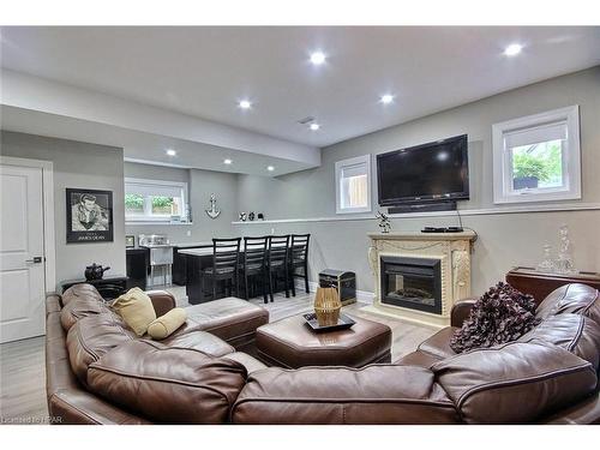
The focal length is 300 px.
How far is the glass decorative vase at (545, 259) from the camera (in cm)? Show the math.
Edge pixels: (549, 244), (540, 271)
Physical size: about 30.1 cm
Apparent size = sqrt((549 - 540)^2 + (271 - 244)^2) = 28 px
Depth = focal length * physical size / apparent size = 300 * 30.1 / 28 = 322.5 cm
